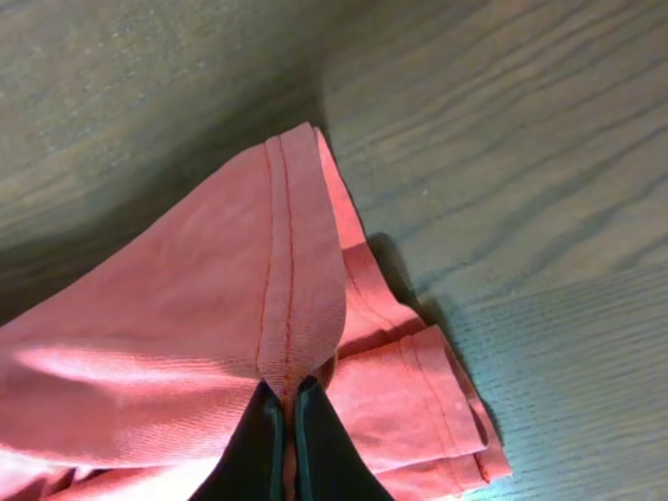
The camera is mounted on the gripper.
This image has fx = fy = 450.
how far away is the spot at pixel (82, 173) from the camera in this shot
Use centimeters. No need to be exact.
20
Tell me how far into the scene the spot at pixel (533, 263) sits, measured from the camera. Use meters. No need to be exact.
0.21
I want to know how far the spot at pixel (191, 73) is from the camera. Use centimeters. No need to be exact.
19
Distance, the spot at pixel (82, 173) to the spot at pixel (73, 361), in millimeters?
87
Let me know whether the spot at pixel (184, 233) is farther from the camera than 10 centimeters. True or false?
True.
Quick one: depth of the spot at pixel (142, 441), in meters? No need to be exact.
0.20
